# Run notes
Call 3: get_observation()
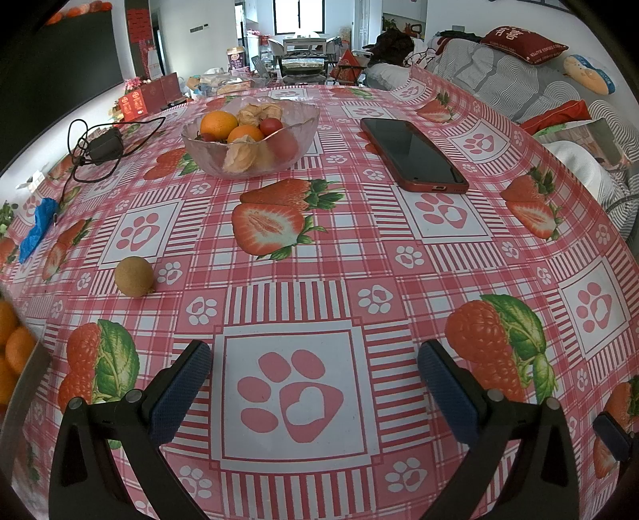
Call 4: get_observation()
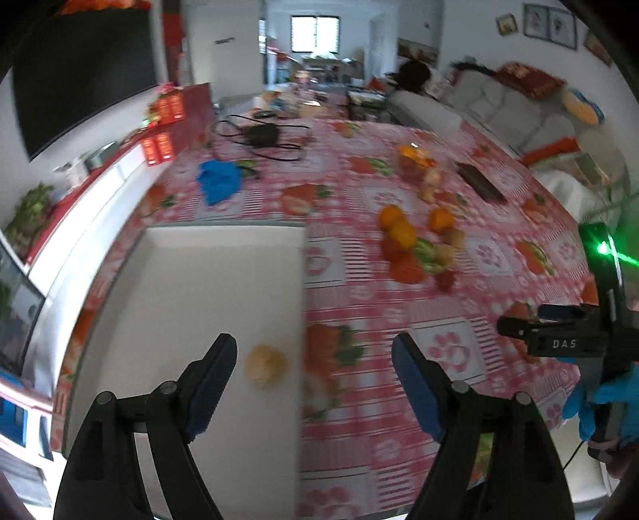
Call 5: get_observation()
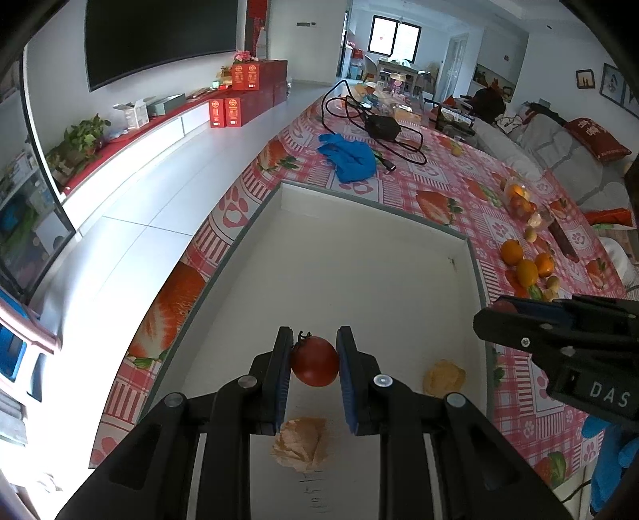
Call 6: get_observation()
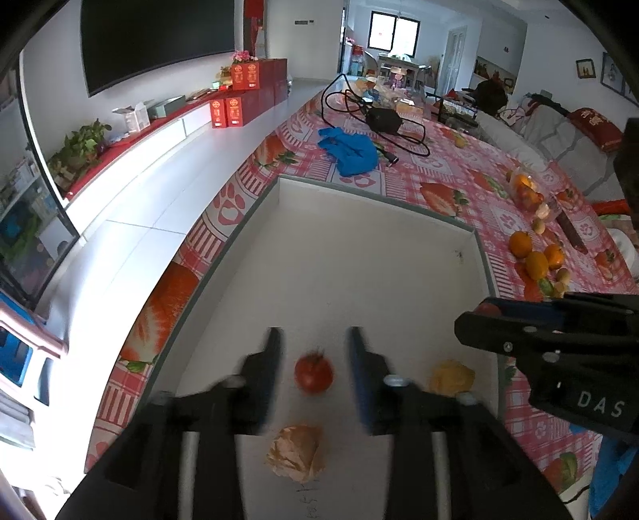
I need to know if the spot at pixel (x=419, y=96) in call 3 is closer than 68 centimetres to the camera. Yes.
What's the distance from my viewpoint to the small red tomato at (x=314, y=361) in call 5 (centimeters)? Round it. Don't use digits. Eleven centimetres.
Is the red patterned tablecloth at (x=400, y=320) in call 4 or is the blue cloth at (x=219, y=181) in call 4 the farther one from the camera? The blue cloth.
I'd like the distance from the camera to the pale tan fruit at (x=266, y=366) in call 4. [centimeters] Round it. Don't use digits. Seventeen centimetres.
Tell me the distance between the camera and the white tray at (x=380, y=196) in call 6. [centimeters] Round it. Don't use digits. Twenty-two centimetres.
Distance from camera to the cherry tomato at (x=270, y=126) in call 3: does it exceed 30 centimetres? No.
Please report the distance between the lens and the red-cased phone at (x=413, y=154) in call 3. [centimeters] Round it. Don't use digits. Twenty-one centimetres.
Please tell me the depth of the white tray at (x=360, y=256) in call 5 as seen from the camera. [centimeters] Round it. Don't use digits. Twenty-three centimetres.
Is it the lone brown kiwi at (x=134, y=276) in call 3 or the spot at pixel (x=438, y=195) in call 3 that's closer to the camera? The lone brown kiwi at (x=134, y=276) in call 3.
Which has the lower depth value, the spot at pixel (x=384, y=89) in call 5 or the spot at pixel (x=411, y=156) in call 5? The spot at pixel (x=411, y=156) in call 5.
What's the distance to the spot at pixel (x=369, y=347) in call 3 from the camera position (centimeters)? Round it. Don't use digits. Eleven centimetres.
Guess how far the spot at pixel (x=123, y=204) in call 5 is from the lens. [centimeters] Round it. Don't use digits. One hundred six centimetres.
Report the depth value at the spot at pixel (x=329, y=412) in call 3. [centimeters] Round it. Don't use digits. Ten centimetres.
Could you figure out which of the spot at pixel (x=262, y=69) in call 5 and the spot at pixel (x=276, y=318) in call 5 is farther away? The spot at pixel (x=262, y=69) in call 5.
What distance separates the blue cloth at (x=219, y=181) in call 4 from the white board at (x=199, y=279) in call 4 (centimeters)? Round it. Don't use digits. Twenty centimetres.
